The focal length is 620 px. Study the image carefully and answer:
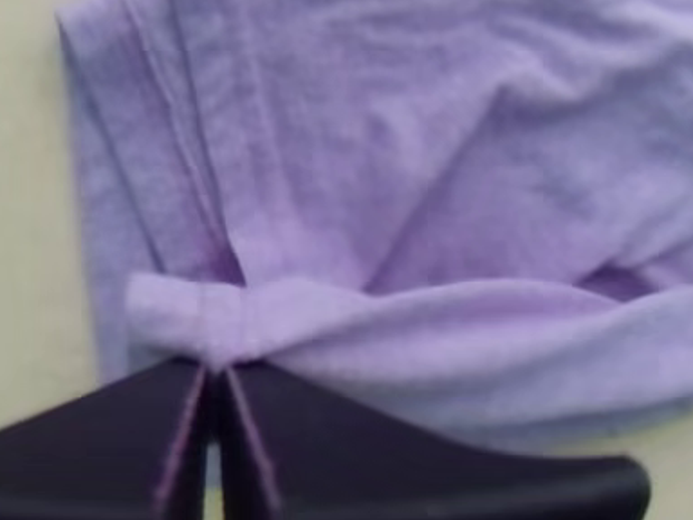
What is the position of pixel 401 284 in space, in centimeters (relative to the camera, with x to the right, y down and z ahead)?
(1.8, 0.8, 20.1)

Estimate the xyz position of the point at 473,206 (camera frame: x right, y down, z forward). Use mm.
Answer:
(43, -17, 204)

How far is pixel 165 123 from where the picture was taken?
0.575 ft

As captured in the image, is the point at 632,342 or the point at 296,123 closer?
the point at 296,123

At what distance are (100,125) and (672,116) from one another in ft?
0.69

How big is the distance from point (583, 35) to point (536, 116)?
3.7 cm

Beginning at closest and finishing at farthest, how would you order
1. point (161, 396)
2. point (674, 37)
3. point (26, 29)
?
point (161, 396)
point (26, 29)
point (674, 37)

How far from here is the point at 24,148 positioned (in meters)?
0.17

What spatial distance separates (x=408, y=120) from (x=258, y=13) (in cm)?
5.7

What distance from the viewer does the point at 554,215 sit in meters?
0.21

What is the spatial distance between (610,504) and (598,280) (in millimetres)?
195

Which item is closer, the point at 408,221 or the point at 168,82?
the point at 168,82

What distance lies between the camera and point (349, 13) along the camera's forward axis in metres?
0.18

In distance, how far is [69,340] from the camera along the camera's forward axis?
0.18m

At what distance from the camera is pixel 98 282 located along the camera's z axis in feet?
0.59

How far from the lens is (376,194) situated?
0.630 ft

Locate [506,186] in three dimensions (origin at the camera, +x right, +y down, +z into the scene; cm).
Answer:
(5.5, -2.4, 20.6)

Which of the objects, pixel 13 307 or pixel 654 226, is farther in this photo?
pixel 654 226

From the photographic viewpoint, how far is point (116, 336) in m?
0.19

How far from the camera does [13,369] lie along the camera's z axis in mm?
179

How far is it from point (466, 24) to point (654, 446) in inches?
8.39

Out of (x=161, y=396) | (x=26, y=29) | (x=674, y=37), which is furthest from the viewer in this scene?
(x=674, y=37)

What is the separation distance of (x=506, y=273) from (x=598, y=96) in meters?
0.07
